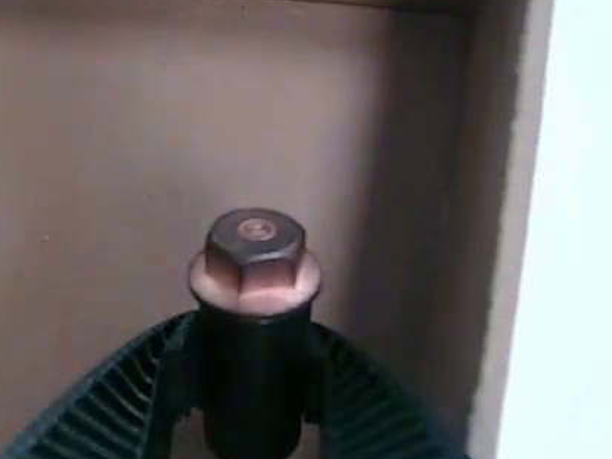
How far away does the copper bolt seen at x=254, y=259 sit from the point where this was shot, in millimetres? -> 105 millimetres
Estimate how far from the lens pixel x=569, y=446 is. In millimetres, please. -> 146 millimetres
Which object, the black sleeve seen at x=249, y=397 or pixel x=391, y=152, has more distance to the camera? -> Pixel x=391, y=152
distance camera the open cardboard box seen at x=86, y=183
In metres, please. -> 0.175 metres
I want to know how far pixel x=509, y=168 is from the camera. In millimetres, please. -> 110 millimetres
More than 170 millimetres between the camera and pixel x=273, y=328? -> No
